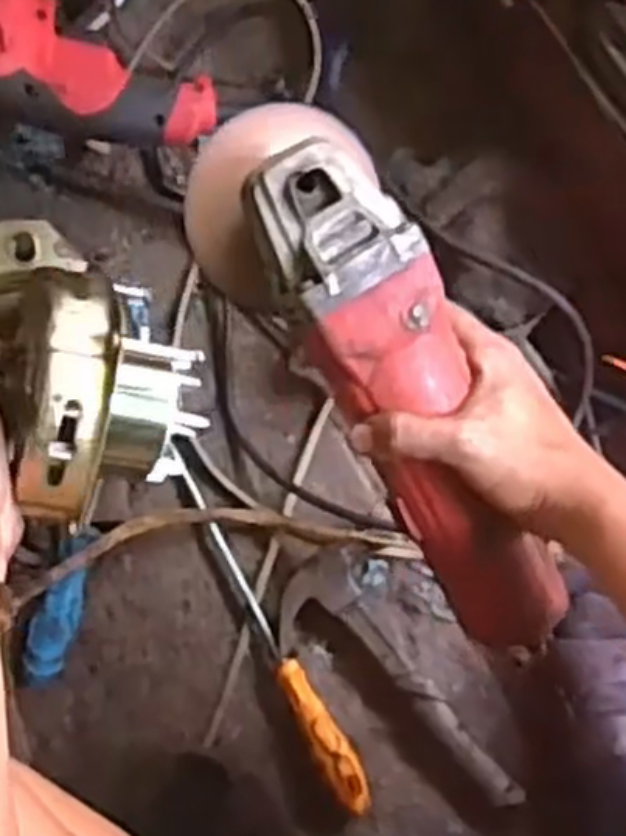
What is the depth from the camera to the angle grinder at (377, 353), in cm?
51.1
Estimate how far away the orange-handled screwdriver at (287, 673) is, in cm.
72.2
